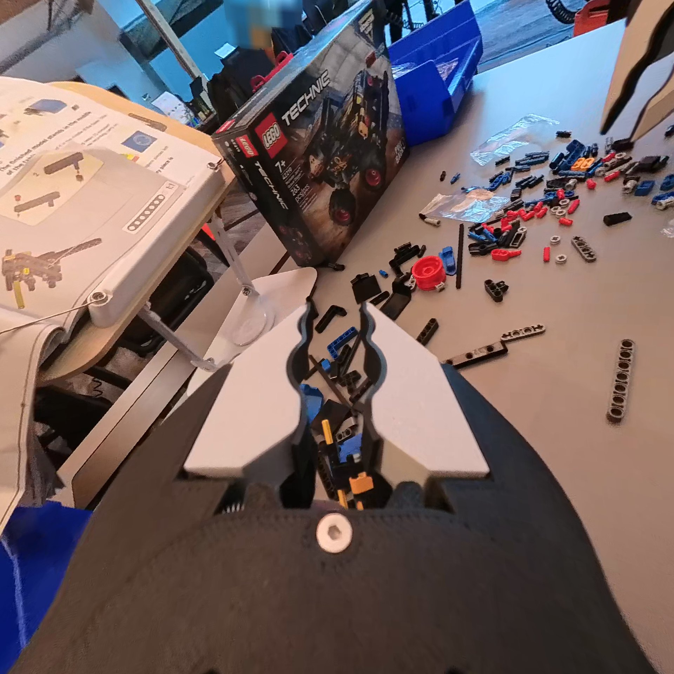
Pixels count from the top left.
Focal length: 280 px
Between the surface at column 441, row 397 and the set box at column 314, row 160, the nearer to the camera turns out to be the surface at column 441, row 397.
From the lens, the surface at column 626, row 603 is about 5 in away.
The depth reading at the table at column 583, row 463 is 7 in.
